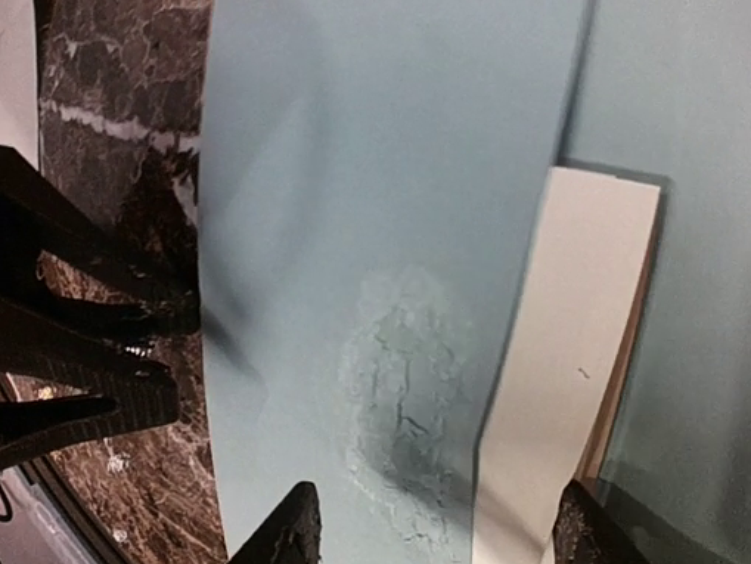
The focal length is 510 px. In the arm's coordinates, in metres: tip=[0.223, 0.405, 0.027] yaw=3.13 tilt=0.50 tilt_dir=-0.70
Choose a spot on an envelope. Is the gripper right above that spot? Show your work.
Envelope: pixel (8, 77)
Where the gripper would land: (454, 480)
Offset right in the image ≈ -0.228 m
Offset up in the image ≈ 0.123 m
Image right, in the arm's axes = (cos(yaw), sin(yaw)) = (cos(3.13), sin(3.13)) = (-1.000, 0.012)
Image up, in the arm's axes = (-sin(yaw), cos(yaw)) = (-0.012, -1.000)
Move = offset right × image right + offset up × image up = -0.228 × (-1.000, 0.012) + 0.123 × (-0.012, -1.000) = (0.227, -0.126) m
Goal = tip + move = (0.223, 0.405) + (0.227, -0.126) = (0.450, 0.279) m
Length of the move = √(0.227² + (-0.126)²) = 0.260 m
Lined up (within 0.02 m)? 0.260 ≥ 0.02, so no
